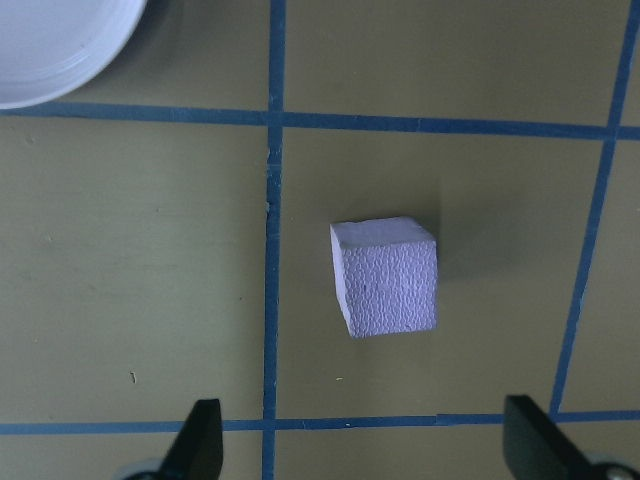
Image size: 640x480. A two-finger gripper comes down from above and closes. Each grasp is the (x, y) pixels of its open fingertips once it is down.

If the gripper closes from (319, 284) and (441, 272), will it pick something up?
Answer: Yes

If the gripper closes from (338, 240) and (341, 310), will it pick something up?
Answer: No

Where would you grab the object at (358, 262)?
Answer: [[322, 278], [438, 266]]

